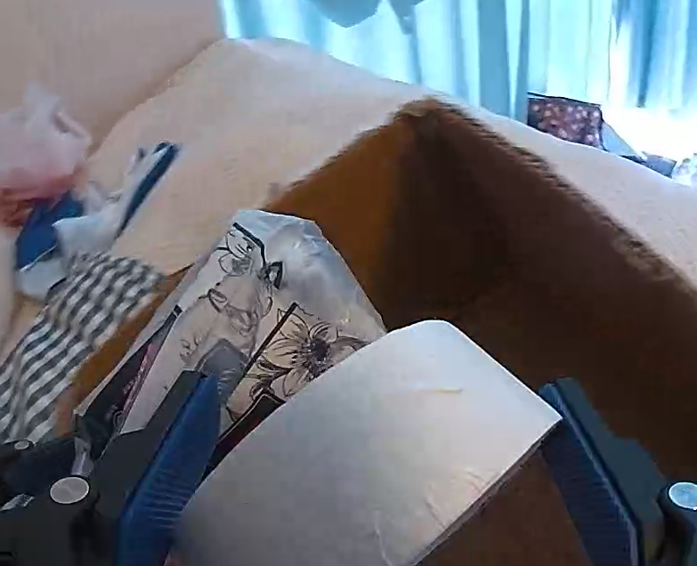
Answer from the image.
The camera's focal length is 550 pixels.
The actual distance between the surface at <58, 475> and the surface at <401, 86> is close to fifty-nine centimetres.
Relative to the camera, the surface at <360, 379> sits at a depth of eight centimetres.
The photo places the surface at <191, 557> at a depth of nine centimetres.
